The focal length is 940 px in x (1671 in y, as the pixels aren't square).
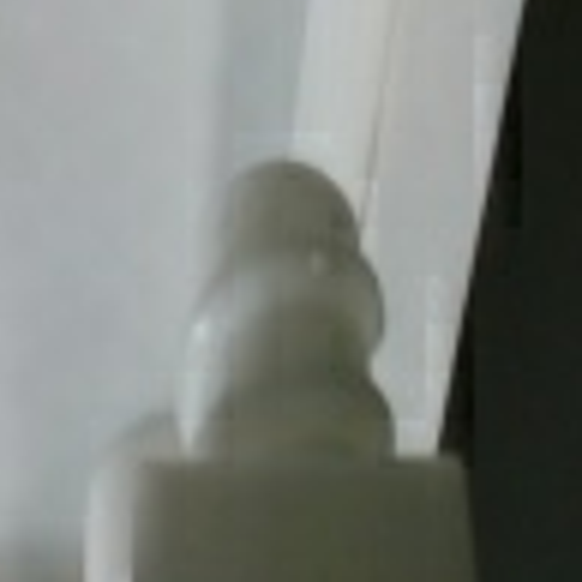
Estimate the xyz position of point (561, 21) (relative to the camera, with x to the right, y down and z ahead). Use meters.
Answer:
(0.052, -0.029, 0.187)

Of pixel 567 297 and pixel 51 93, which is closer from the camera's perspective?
pixel 51 93

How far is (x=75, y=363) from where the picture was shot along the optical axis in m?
0.190

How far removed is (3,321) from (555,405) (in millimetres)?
122

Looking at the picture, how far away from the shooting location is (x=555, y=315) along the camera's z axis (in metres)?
0.210

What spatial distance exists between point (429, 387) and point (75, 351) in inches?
2.77

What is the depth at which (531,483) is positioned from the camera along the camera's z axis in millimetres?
224

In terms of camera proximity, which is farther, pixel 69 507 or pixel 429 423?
pixel 69 507

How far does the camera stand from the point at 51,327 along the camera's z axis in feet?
0.610

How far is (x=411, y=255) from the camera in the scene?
0.538ft

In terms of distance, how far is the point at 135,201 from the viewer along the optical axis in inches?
7.11

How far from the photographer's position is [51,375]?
0.190 meters

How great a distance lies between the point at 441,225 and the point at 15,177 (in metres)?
0.078

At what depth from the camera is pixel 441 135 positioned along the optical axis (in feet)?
0.518

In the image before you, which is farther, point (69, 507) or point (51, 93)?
point (69, 507)

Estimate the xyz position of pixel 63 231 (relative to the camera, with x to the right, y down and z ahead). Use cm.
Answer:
(-4.4, -0.6, 18.0)

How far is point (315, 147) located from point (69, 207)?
0.155 ft

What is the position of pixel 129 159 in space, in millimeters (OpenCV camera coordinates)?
(-31, -14, 178)

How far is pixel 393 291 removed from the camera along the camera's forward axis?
16.6 centimetres

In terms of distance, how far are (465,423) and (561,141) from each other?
1.65 inches

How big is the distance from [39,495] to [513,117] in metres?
0.107
